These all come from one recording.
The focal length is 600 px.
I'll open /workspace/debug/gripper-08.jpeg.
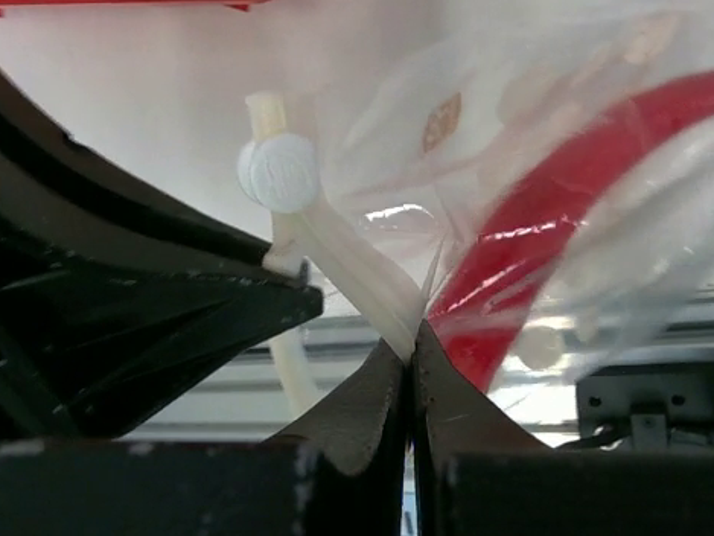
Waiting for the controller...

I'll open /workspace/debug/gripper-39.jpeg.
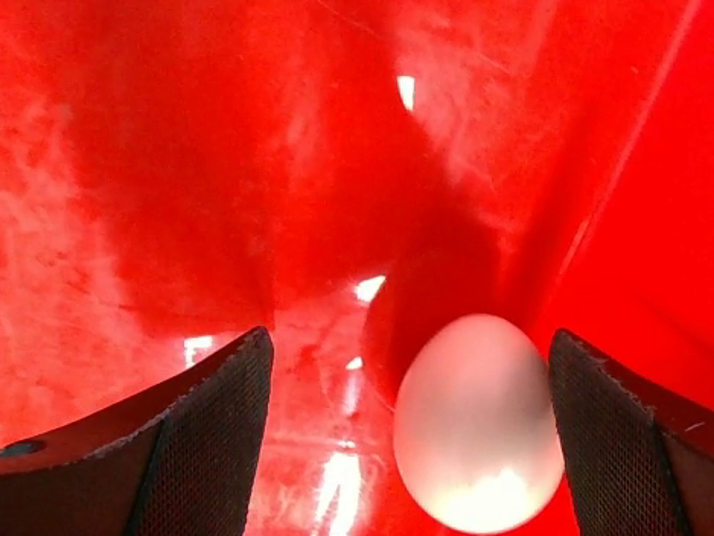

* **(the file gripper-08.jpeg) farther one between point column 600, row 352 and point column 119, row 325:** Point column 600, row 352
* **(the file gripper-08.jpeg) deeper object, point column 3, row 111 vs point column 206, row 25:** Point column 206, row 25
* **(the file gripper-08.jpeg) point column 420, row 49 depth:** 0.317 meters
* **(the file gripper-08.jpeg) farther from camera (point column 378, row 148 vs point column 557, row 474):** Point column 378, row 148
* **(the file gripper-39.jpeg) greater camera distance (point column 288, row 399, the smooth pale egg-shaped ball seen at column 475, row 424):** Point column 288, row 399
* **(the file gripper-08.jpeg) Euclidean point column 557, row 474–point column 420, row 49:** 0.315 meters
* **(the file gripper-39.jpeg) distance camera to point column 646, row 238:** 0.149 meters
